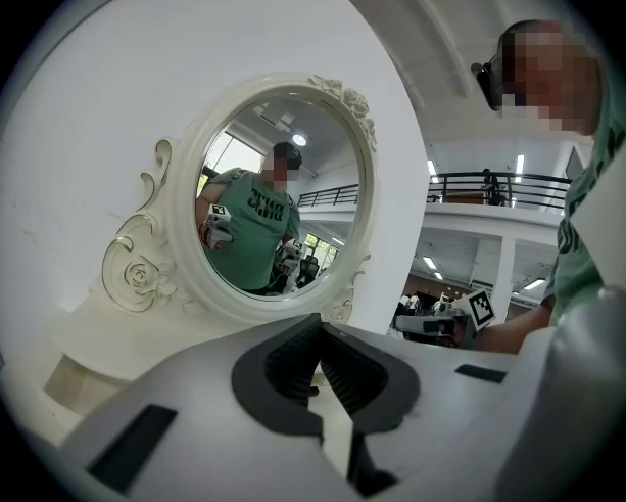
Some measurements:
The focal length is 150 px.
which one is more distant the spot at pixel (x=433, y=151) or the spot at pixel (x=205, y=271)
It would be the spot at pixel (x=433, y=151).
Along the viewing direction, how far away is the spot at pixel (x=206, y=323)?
267 mm.
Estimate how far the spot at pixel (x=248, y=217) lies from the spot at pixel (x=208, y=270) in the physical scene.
Around 134 mm.
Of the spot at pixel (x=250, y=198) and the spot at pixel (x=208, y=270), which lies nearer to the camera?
The spot at pixel (x=208, y=270) sits closer.
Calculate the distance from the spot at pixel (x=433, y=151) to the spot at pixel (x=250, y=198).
Approximately 6705 mm.
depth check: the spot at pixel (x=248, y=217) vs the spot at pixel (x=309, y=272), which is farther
My answer is the spot at pixel (x=309, y=272).
